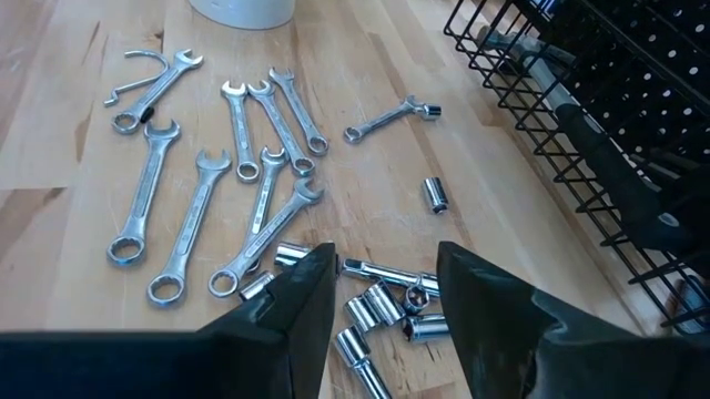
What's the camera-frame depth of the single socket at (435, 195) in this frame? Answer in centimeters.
28.5 cm.
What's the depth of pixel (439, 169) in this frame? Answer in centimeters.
32.0 cm.
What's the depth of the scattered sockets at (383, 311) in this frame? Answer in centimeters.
21.4 cm.
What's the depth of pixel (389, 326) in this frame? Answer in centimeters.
22.3 cm.
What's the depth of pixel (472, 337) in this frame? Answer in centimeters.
8.5 cm.
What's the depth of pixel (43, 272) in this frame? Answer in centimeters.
19.3 cm.
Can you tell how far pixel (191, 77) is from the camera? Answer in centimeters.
31.1 cm.
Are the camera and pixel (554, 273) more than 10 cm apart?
Yes.
